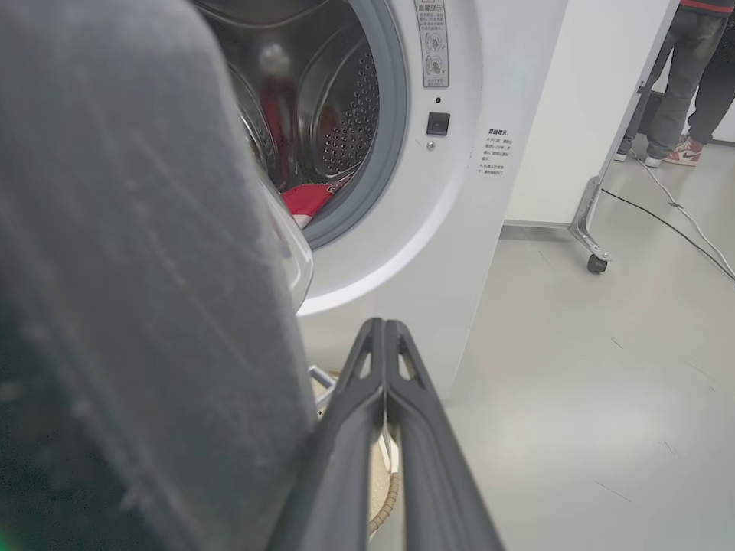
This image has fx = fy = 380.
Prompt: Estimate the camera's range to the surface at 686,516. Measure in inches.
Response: 19.6in

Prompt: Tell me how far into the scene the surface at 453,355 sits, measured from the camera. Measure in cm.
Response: 55.2cm

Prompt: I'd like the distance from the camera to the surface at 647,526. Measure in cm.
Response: 48.7cm

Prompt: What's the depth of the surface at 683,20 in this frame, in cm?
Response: 162.1cm

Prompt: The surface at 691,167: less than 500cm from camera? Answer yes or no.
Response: yes

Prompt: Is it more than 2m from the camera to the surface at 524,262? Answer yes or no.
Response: no

